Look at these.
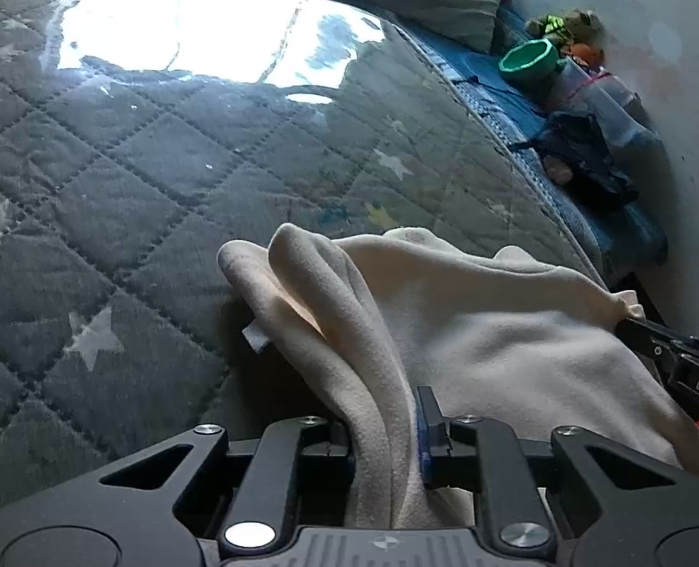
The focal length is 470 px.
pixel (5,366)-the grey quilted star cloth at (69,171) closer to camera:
Pixel (5,366).
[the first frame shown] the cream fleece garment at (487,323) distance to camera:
7.9 inches.
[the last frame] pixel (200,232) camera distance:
7.8 inches.
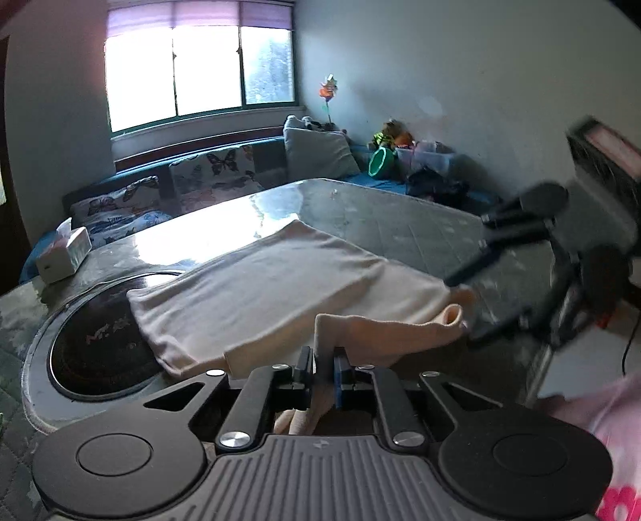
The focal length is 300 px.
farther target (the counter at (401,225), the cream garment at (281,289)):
The counter.
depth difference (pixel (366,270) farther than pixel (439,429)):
10.4 inches.
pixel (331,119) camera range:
102.6 inches.
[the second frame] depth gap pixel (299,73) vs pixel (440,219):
83.6 inches.
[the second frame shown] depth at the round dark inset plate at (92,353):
9.5 inches.
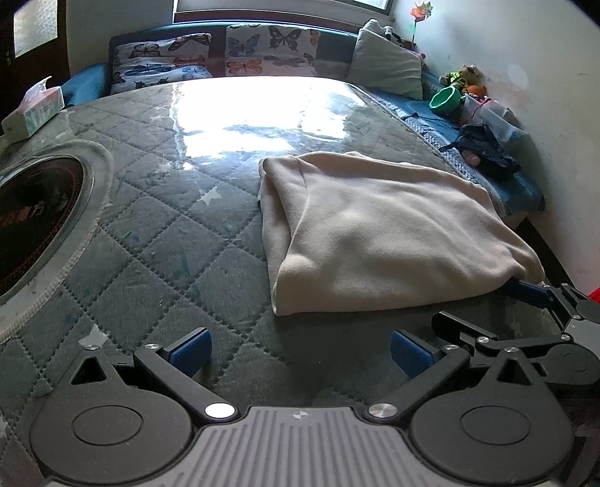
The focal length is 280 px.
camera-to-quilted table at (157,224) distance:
8.0 inches.
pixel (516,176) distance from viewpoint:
45.1 inches.
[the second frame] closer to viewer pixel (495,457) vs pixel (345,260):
Pixel (495,457).
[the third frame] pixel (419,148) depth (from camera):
14.7 inches.
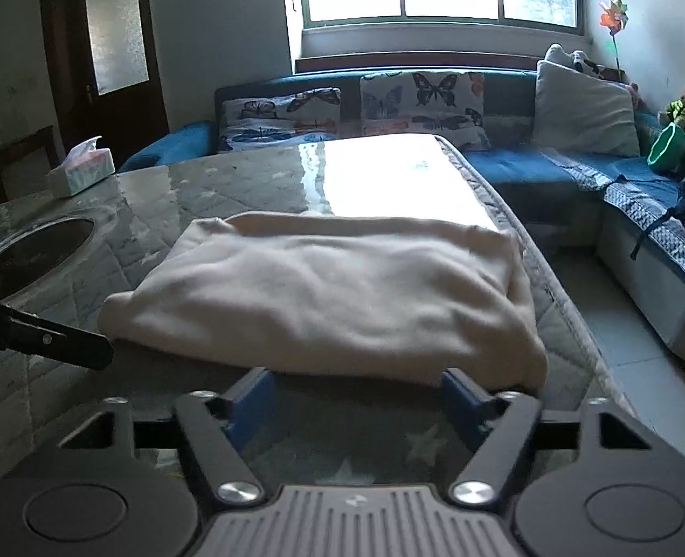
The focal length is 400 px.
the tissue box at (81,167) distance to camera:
24.1 inches.
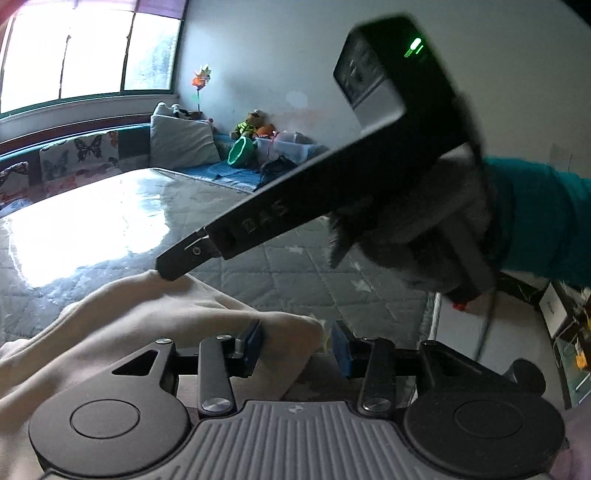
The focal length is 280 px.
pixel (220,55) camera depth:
77.6 inches.
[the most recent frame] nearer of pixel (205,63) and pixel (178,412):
Pixel (178,412).
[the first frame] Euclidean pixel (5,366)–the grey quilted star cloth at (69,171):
3.8 inches.
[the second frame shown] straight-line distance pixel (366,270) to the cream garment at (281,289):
3.8 inches.
